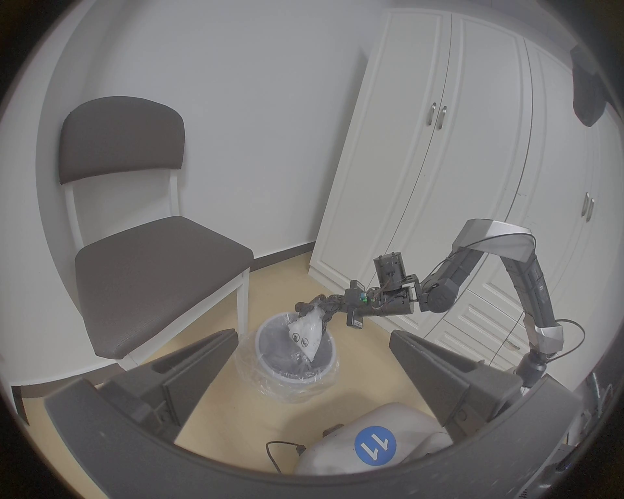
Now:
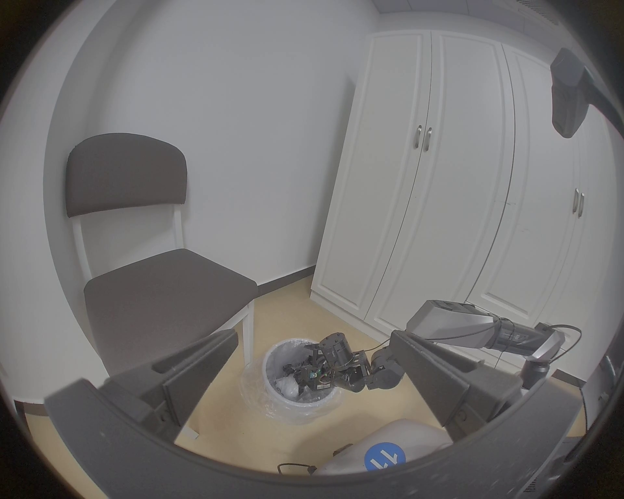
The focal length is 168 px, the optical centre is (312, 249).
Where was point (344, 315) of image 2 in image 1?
[341, 292]
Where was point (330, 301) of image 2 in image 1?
[328, 278]
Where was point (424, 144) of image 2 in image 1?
[438, 122]
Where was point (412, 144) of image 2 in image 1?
[425, 121]
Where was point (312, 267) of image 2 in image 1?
[312, 243]
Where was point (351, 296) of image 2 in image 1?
[350, 273]
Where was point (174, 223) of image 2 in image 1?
[169, 190]
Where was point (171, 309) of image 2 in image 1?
[160, 275]
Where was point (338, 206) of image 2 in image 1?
[342, 179]
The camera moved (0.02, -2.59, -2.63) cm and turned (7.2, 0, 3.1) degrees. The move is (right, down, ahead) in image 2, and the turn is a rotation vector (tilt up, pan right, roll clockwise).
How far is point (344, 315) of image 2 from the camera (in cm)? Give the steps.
Same point in image 1: (341, 292)
Lens distortion: small
With the camera's turn undone = (341, 292) rotated by (-7.2, 0, -3.1) degrees = (345, 314)
Parallax in x = 345 - 344 = 1 px, too small to triangulate
Depth by eye ≈ 99.1 cm
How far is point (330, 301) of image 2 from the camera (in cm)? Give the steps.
Same point in image 1: (328, 278)
Lens distortion: small
With the camera's turn undone = (328, 278) rotated by (-7.2, 0, -3.1) degrees = (331, 299)
Parallax in y = 299 - 301 = -2 px, too small to triangulate
Depth by eye ≈ 104.3 cm
